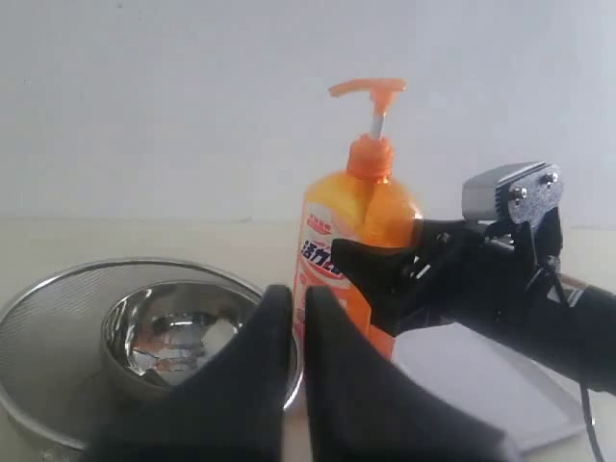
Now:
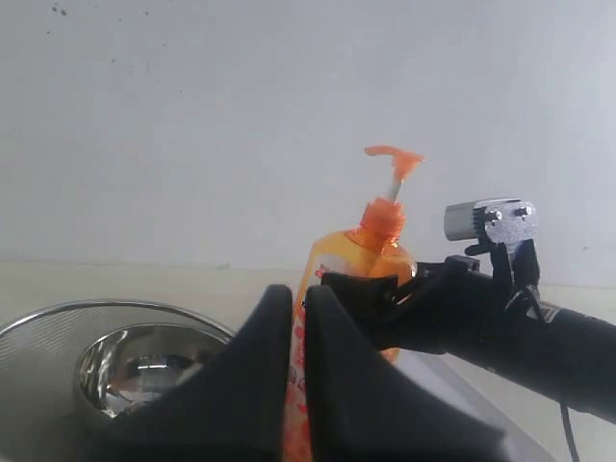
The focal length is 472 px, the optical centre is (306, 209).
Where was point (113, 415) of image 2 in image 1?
[140, 372]
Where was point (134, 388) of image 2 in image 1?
[161, 345]
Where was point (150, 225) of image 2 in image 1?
[168, 181]
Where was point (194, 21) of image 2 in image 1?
out of view
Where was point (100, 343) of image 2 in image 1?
[124, 302]
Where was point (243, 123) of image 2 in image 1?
[256, 70]
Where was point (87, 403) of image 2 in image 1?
[114, 362]
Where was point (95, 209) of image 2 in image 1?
[112, 166]
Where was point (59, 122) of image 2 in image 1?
[67, 77]
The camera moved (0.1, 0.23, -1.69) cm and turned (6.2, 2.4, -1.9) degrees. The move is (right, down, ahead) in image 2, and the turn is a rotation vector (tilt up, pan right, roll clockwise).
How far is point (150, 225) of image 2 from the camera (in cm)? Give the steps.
Same point in image 1: (168, 181)
Lens distortion: small
With the camera's turn undone = (168, 181) rotated by (-6.2, -2.4, 1.9) degrees = (147, 227)
Parallax in x = 147 − 150 = -3 px, too small to triangulate
Depth ≈ 64.5 cm
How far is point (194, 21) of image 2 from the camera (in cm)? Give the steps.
Same point in image 1: out of view, so can't triangulate
Depth ≈ 53.6 cm
